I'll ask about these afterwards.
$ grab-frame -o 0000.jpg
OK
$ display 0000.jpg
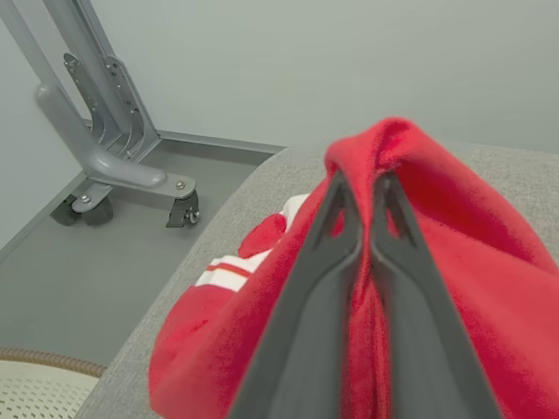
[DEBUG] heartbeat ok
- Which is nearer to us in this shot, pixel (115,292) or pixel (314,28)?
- Pixel (314,28).
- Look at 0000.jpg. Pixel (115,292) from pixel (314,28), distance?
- 52.6 cm.
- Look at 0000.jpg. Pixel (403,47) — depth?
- 57.1 cm.
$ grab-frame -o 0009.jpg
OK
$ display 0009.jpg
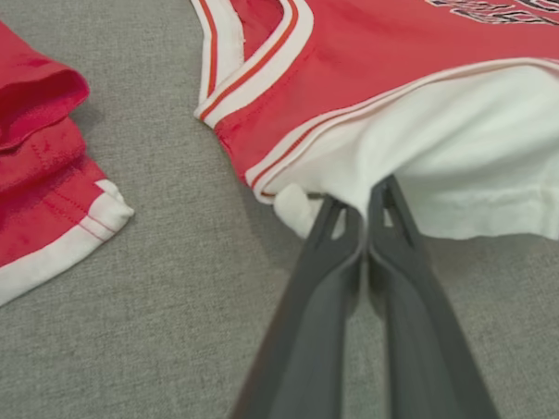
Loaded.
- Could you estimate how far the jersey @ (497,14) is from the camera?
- 25.6 cm.
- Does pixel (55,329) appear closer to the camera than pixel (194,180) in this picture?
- Yep.
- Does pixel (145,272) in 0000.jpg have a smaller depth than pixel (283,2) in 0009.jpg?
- Nope.
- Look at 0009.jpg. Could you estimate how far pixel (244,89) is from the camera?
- 22.7 cm.
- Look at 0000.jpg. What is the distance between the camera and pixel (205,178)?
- 91.0 cm.
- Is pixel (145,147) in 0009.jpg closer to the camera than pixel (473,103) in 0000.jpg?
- Yep.
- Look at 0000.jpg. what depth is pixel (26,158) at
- 75.8 cm.
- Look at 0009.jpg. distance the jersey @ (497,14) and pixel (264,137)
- 17.6 cm.
